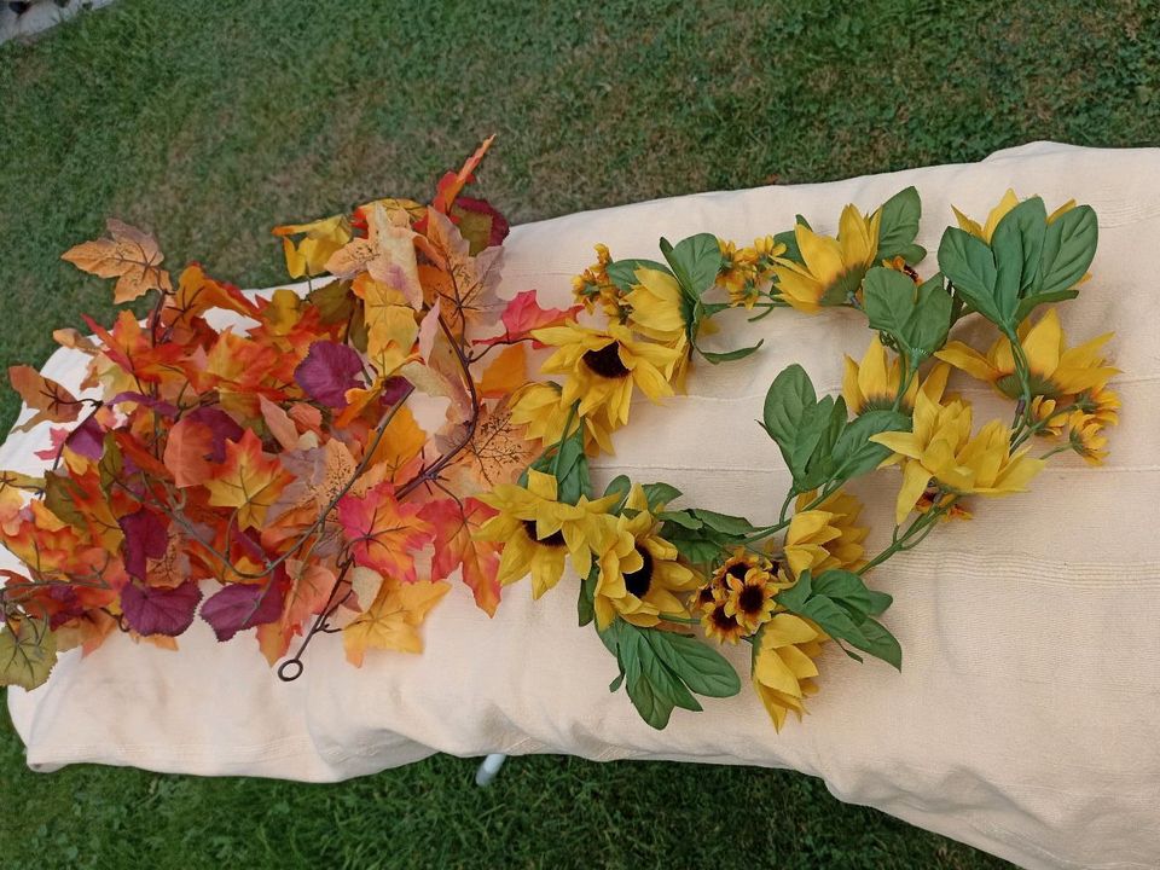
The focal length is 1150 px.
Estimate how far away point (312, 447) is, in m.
0.875
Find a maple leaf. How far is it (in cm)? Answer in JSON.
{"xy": [465, 277], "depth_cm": 88.2}
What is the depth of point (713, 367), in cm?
84.3
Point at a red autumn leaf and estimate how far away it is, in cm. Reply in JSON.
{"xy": [465, 549], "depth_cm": 85.2}
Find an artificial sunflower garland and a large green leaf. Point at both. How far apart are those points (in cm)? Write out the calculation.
Artificial sunflower garland: at (810, 434), depth ≈ 71.1 cm
Large green leaf: at (1018, 254), depth ≈ 68.6 cm
Offset in the image plane ≈ 16.0 cm
Depth offset = 71.1 - 68.6 = 2.5 cm
Distance = sqrt(offset in the image plane^2 + depth offset^2) = sqrt(16.0^2 + 2.5^2) = 16.2 cm
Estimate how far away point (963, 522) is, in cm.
71.8
